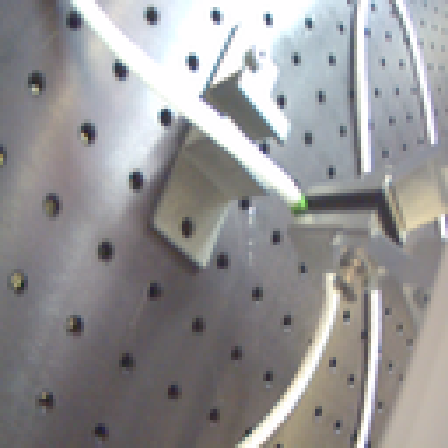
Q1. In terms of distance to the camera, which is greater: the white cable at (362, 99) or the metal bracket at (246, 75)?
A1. Seen from the camera, of the white cable at (362, 99) and the metal bracket at (246, 75) the further one is the white cable.

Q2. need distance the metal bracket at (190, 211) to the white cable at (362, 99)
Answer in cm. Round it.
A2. The actual distance between the metal bracket at (190, 211) and the white cable at (362, 99) is close to 14 cm.

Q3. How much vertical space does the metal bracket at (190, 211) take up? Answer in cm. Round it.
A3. As it sits, the metal bracket at (190, 211) is 2 cm tall.

